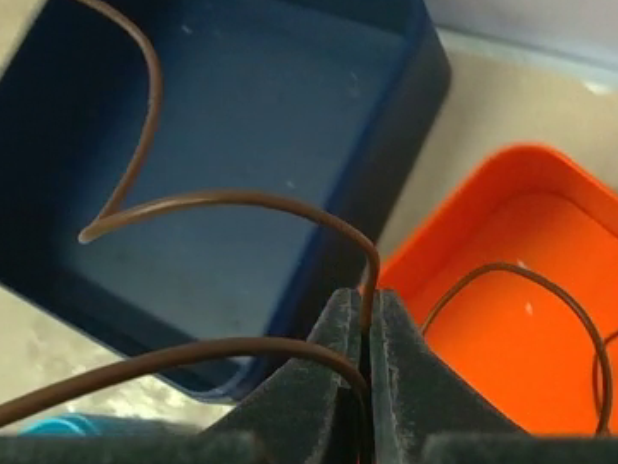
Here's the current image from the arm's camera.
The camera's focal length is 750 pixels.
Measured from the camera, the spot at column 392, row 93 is 28.6cm away.
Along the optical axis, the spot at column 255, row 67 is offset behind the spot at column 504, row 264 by 7.6cm.
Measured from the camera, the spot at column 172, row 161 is 37.9cm away.
